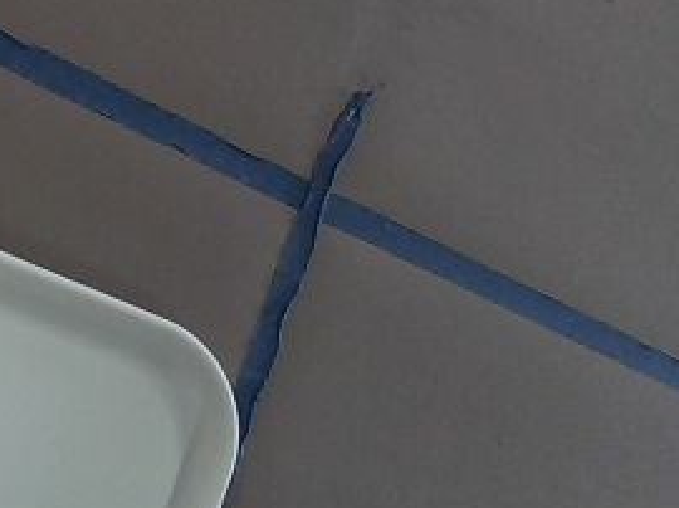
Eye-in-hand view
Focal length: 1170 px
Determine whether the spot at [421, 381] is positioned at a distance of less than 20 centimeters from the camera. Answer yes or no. no
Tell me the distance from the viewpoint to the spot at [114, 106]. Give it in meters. 0.330 meters
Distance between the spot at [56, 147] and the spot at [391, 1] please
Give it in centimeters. 12.0 centimeters
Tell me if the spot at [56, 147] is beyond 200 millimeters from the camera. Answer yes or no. yes
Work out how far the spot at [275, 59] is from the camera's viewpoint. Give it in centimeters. 35.5 centimeters
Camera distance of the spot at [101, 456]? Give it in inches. 12.6 inches
